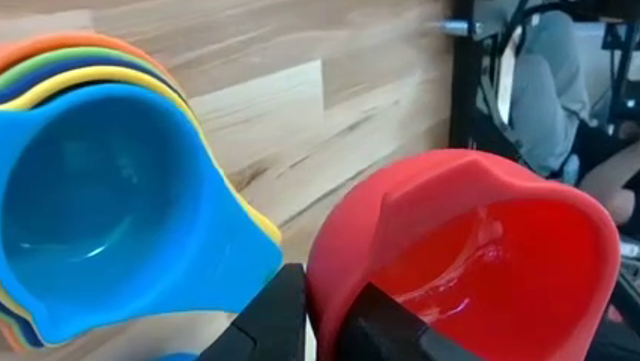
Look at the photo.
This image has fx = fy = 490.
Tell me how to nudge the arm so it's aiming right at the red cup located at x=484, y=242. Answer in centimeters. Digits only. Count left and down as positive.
(-4.1, -0.6)

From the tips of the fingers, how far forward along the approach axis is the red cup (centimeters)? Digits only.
1.2

